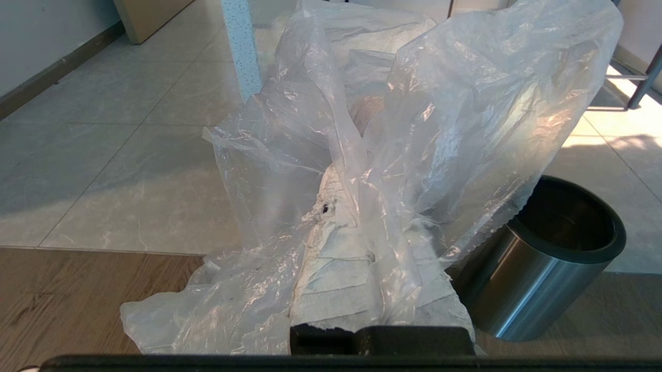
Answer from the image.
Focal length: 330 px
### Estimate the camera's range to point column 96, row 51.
approximately 73.6 in

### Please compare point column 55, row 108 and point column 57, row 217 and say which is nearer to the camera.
point column 57, row 217

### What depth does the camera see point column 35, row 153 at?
approximately 47.7 in

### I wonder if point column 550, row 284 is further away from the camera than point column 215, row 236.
no

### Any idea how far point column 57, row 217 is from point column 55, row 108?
approximately 28.9 in

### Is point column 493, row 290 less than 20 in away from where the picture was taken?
no

